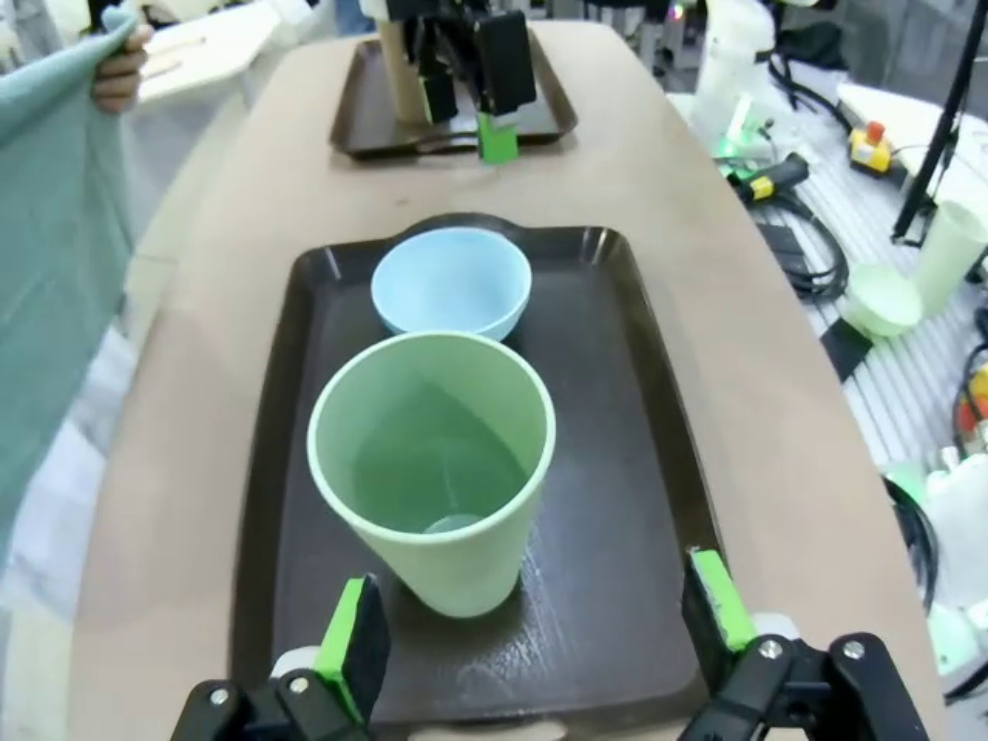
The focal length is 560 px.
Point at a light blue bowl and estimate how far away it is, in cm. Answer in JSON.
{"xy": [460, 278], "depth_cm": 41.9}
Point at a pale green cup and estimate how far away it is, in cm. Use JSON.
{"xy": [429, 440], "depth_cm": 26.4}
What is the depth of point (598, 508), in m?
0.343
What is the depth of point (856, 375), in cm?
57.6
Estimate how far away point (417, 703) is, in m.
0.274
